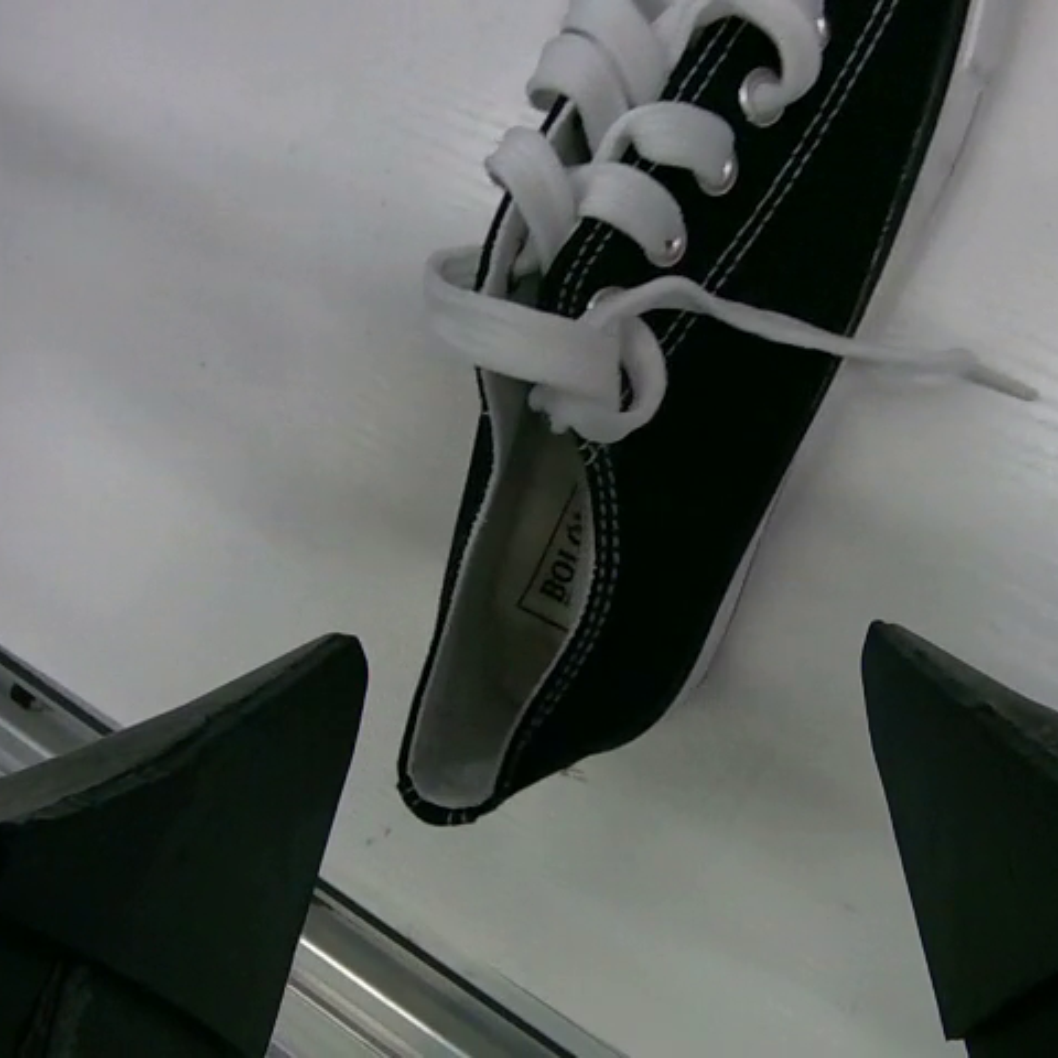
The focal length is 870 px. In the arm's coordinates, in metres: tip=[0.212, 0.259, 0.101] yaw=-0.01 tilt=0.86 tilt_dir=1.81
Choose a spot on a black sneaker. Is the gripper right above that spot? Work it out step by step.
Black sneaker: pixel (644, 424)
Going straight down, the gripper lands at: (656, 622)
Gap right in the picture: about 0.003 m
Gap up in the picture: about 0.039 m
Picture right, in the arm's axes = (cos(yaw), sin(yaw)) = (cos(-0.01), sin(-0.01)) = (1.000, -0.010)
Picture up, in the arm's axes = (-sin(yaw), cos(yaw)) = (0.010, 1.000)
Move = gap right * picture right + gap up * picture up = 0.003 * (1.000, -0.010) + 0.039 * (0.010, 1.000) = (0.003, 0.039) m
Target = tip + move = (0.212, 0.259) + (0.003, 0.039) = (0.215, 0.298) m
Length of the move = sqrt(0.003^2 + 0.039^2) = 0.039 m
Lined up (within 0.02 m)? 0.039 >= 0.02, so no
